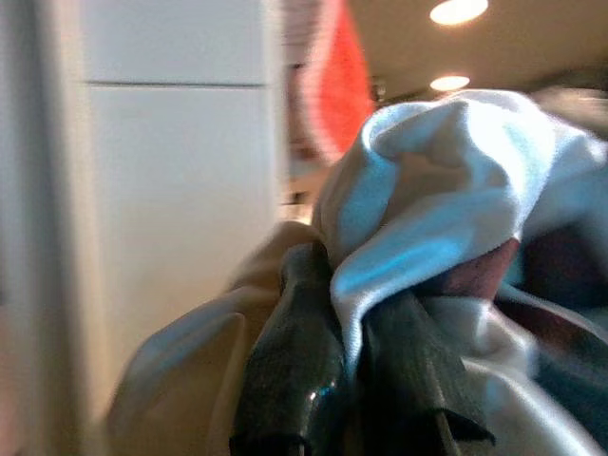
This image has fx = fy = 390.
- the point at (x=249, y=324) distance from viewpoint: 9 centimetres
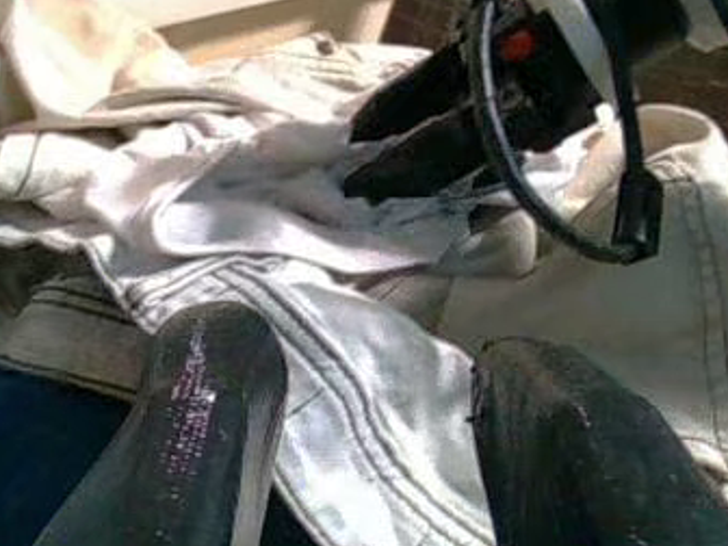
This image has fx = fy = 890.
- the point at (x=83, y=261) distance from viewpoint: 30 centimetres
